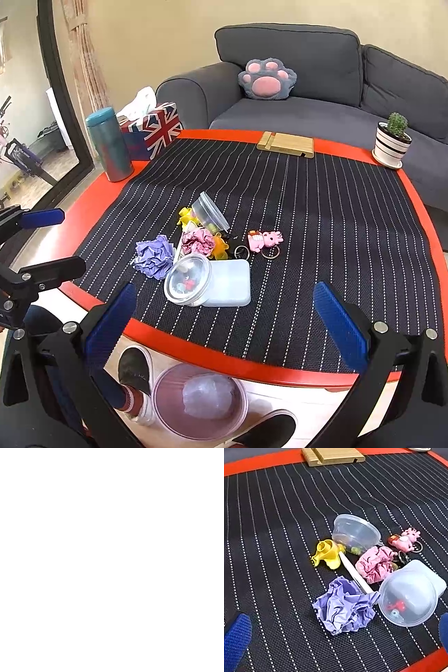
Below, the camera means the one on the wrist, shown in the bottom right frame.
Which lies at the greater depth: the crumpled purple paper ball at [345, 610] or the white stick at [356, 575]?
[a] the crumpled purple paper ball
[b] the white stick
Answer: b
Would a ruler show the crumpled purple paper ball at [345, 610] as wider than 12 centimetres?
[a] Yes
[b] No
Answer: b
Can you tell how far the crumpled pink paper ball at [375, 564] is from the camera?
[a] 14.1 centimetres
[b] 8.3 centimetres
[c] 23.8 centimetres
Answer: c
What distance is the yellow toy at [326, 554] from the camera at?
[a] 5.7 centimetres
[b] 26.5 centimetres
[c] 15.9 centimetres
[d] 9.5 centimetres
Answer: b
